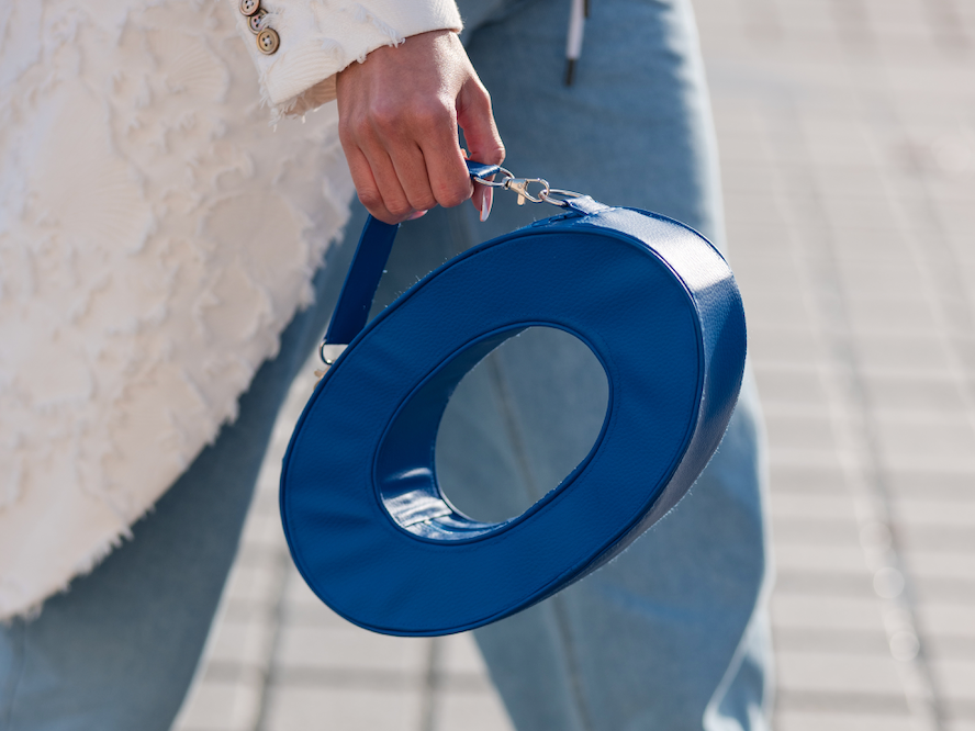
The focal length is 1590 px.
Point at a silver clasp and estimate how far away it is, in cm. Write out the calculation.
Location: (524, 189)
Opposite edges: (474, 178), (581, 197)
Span in the image = sqrt((581 - 474)**2 + (197 - 178)**2) = 109 px
Actual span ~ 6.3 cm
Distance from the camera = focal length * actual span / span in the image = 1590 * 6.3 / 109 = 91.9 cm
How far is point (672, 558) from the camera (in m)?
1.178
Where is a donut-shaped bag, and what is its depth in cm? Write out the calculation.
Location: (425, 357)
Opposite edges: (300, 571), (718, 255)
Span in the image = sqrt((718 - 300)**2 + (571 - 255)**2) = 524 px
Actual span ~ 30.2 cm
Distance from the camera = focal length * actual span / span in the image = 1590 * 30.2 / 524 = 91.6 cm
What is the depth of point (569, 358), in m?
1.185
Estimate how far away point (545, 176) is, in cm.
116.8
